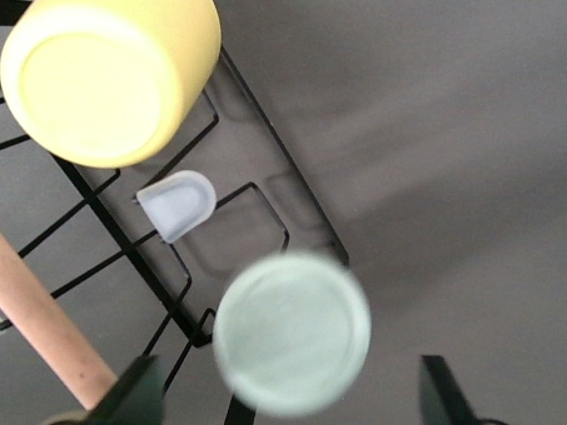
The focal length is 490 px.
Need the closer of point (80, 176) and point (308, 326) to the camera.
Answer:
Point (308, 326)
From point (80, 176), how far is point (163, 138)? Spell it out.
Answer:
Eighteen centimetres
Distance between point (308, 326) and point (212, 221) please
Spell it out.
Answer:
Sixteen centimetres
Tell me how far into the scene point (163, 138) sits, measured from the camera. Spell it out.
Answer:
Seventeen centimetres
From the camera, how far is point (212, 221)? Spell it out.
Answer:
Thirty-three centimetres
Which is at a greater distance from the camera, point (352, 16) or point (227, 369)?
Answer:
Point (352, 16)
